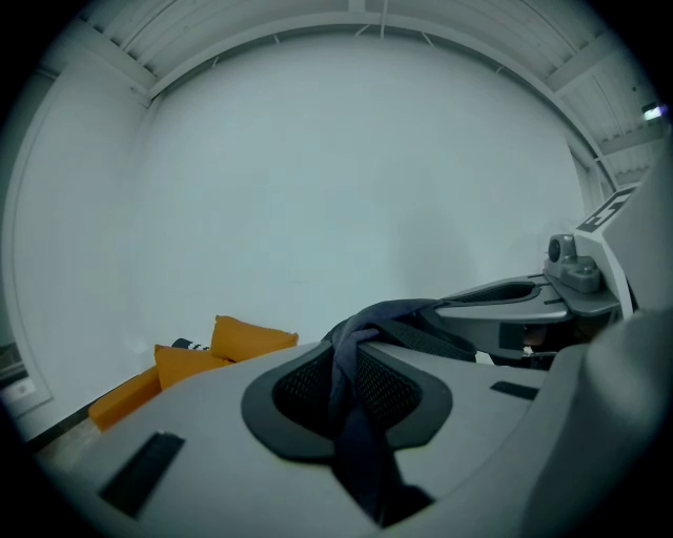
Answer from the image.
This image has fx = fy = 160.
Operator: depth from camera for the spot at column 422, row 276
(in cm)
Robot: Approx. 57.0 cm.
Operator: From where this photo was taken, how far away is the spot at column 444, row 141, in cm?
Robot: Approx. 52.5 cm.
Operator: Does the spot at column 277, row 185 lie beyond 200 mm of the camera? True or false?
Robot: True.
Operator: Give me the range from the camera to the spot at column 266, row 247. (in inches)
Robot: Approx. 22.0 in.
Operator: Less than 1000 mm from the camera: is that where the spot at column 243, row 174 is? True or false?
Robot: True.
